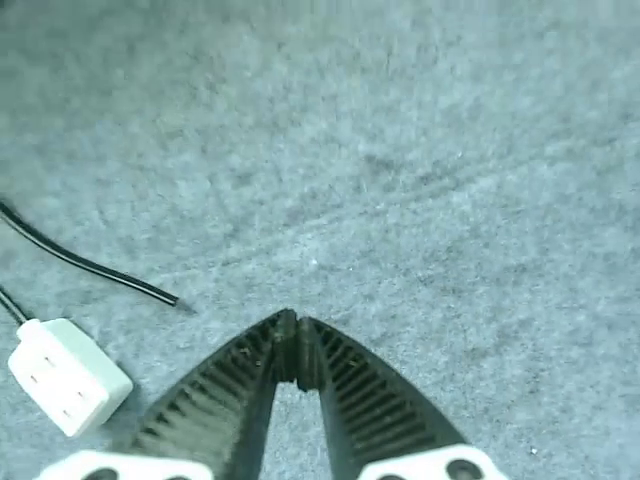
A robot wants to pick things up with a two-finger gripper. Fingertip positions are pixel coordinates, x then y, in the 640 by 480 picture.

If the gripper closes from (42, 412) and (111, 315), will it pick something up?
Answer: Yes

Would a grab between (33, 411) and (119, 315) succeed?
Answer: Yes

